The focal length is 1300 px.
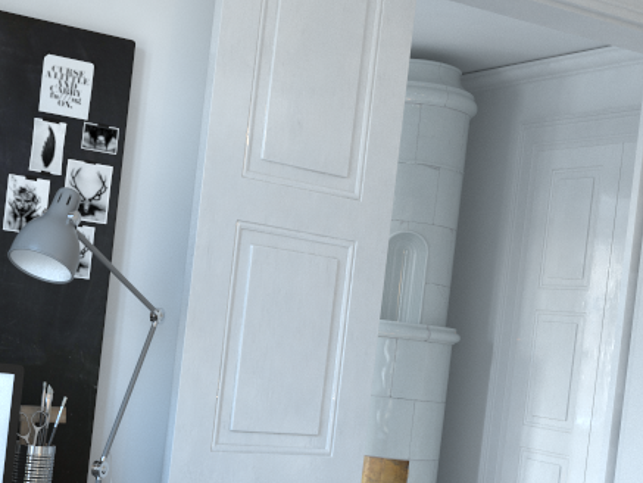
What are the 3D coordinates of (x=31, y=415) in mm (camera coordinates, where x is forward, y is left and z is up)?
(3042, 687, -412)

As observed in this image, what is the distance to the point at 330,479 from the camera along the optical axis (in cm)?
362

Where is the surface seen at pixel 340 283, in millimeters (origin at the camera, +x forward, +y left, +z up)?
(3646, -52, -118)

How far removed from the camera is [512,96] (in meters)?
7.39

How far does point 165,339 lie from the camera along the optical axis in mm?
3463

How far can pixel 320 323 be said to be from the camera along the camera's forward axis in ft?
11.8

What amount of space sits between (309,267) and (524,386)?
3.56 meters

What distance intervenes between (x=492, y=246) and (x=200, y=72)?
4061 millimetres

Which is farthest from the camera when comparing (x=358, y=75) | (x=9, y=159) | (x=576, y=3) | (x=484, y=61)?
(x=484, y=61)

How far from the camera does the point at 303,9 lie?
3.53 metres

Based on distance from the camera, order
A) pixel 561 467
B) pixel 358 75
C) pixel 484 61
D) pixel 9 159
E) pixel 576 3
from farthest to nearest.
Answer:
pixel 484 61 > pixel 561 467 > pixel 576 3 > pixel 358 75 > pixel 9 159

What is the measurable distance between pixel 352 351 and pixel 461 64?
4002 millimetres

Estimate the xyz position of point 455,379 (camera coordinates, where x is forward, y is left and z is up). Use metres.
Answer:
(7.46, -0.76, -0.79)

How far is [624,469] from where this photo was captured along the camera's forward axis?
4596mm

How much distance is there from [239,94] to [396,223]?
3.58 m

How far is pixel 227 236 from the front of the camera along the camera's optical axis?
133 inches

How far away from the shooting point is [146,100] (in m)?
3.44

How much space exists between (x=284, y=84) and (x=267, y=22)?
166mm

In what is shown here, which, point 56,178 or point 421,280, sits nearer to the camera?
point 56,178

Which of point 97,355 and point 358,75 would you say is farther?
point 358,75

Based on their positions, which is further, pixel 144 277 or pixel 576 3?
pixel 576 3

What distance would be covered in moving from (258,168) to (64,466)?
0.92 metres

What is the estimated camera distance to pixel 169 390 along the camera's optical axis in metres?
3.47
